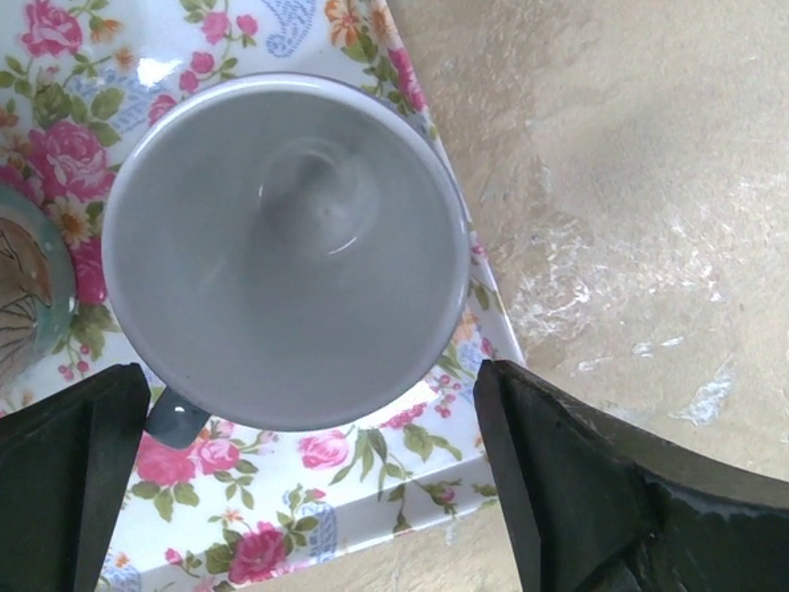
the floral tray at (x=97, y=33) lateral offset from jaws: 7.0 cm left
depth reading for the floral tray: 17.9 cm
